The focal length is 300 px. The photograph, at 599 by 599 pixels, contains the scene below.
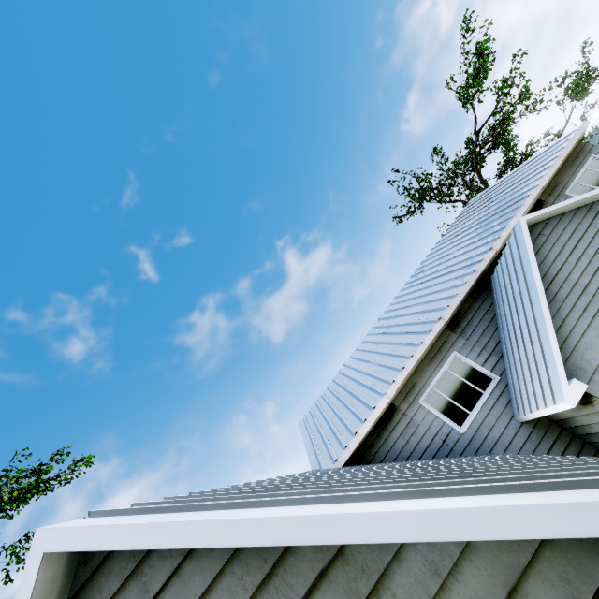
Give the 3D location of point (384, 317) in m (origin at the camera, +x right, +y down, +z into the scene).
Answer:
(4.26, 0.92, 15.06)

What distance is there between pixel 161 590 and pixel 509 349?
30.7ft

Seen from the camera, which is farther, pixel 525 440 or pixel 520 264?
pixel 525 440

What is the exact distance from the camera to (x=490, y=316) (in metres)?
9.59

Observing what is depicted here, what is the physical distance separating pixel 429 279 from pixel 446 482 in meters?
12.0

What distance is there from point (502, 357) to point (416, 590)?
9.14m

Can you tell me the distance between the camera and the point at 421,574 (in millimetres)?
1697

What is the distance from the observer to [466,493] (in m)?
1.88

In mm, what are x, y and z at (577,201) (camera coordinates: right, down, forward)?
(6529, -2301, 7047)

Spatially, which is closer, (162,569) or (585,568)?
(585,568)

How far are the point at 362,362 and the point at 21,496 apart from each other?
47.9 ft

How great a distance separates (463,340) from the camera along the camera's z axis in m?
9.55

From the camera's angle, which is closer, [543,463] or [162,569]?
[162,569]

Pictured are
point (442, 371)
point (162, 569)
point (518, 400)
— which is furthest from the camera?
point (442, 371)

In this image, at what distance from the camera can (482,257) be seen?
9.85 meters

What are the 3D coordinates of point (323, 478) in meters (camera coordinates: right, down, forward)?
(0.34, 2.55, 4.26)

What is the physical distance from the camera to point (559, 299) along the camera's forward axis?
21.4 ft

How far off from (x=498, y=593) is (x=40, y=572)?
117 inches

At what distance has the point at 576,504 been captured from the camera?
1411 millimetres

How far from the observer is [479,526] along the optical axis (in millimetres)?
1486

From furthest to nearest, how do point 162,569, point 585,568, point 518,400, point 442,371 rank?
point 442,371
point 518,400
point 162,569
point 585,568

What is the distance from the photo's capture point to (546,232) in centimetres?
723

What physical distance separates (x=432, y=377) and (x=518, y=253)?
169 inches
